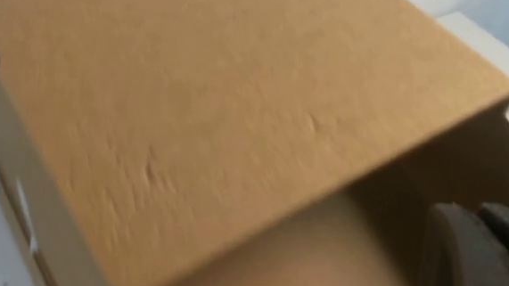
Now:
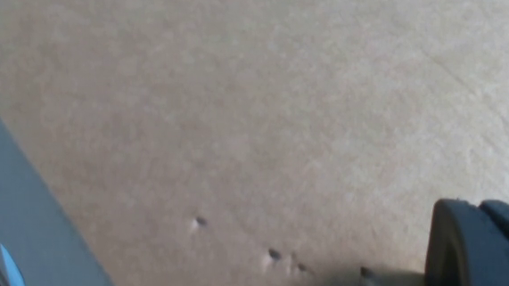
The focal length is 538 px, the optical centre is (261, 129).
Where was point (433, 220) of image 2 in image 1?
on the gripper
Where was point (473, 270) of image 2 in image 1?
on the gripper
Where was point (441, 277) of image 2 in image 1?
on the gripper
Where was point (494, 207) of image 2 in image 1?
on the gripper
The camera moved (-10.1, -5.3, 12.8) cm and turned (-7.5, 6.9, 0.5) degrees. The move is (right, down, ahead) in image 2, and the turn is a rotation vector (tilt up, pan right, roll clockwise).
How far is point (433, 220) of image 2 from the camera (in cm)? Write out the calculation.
In image 1: it moves with the camera, so can't triangulate
Depth ≈ 11.4 cm
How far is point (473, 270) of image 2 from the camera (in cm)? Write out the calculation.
In image 1: it moves with the camera, so can't triangulate
Depth ≈ 8.3 cm
